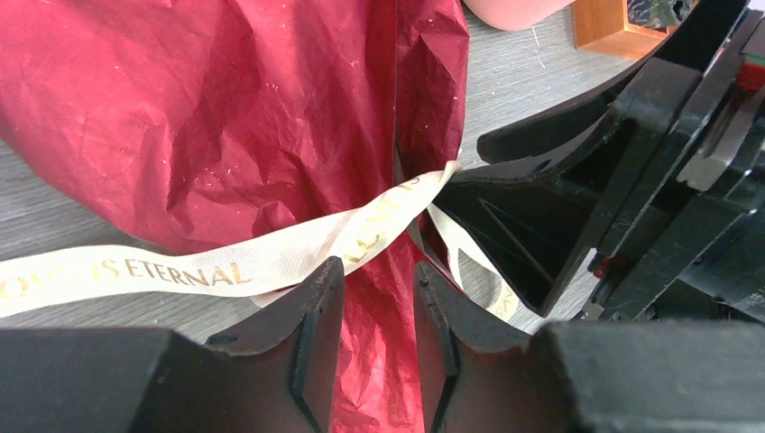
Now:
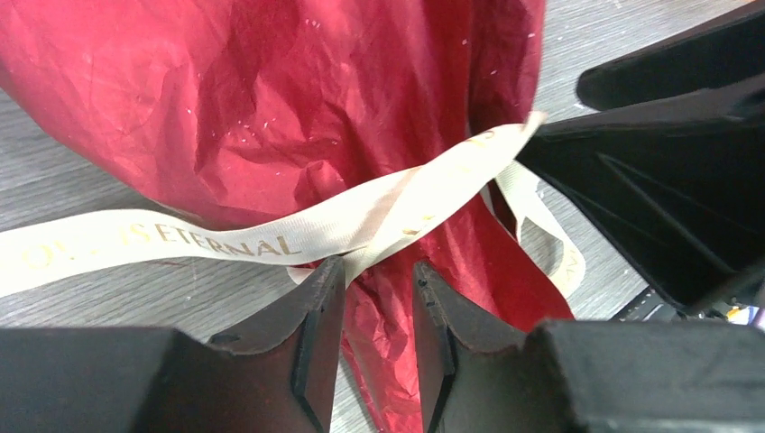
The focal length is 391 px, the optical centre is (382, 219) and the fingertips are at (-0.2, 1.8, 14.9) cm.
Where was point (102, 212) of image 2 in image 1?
[79, 248]
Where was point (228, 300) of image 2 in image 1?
[193, 323]
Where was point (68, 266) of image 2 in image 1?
[40, 299]
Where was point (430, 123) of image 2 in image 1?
[374, 168]
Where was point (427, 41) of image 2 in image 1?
[370, 101]
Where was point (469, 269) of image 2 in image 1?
[411, 295]
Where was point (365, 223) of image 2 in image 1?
[312, 253]
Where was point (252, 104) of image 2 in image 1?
[217, 154]
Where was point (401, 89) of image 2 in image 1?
[349, 140]
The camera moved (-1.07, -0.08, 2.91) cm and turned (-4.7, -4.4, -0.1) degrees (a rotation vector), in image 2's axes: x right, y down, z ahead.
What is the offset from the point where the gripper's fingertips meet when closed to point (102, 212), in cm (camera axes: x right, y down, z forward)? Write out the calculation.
In image 1: (79, 248)
Lens distortion: small
Without the rotation = (79, 248) rotated by (4.7, 4.4, 0.1) degrees = (125, 215)
Shift in x = 125 - 102 = 23 px
Pixels from centre = 125 - 382 = -257 px
Depth = (focal length * move right - pixels from centre * move ahead) / shift = (391 * (-1.07) - (-257) * 2.91) / 23 = (-418.37 - (-747.87)) / 23 = 329.5 / 23 = 14.3 cm
Right of the camera: about -10.4 cm
Down from the camera: about -0.2 cm
Offset = (right, down, depth) - fingertips = (-10.4, -0.2, 14.3) - (-0.2, 1.8, 14.9) = (-10.2, -2.0, -0.6) cm
Between the fingers? no
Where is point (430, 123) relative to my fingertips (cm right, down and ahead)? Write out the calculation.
In image 1: (374, 168)
Lens distortion: small
Without the rotation = (374, 168) rotated by (4.7, 4.4, 0.1) degrees = (404, 135)
Shift in x = 404 - 430 = -26 px
Pixels from centre = 404 - 382 = 22 px
Depth = (focal length * move right - pixels from centre * move ahead) / shift = (391 * (-1.07) - 22 * 2.91) / (-26) = (-418.37 - 64.02) / (-26) = -482.39 / (-26) = 18.6 cm
Right of the camera = (x - centre x) * depth / focal length = (430 - 382) * 18.6 / 391 = 2.3 cm
Down from the camera = (y - centre y) * depth / focal length = (123 - 219) * 18.6 / 391 = -4.6 cm
Offset = (right, down, depth) - fingertips = (2.3, -4.6, 18.6) - (-0.2, 1.8, 14.9) = (2.5, -6.4, 3.7) cm
Between the fingers? no
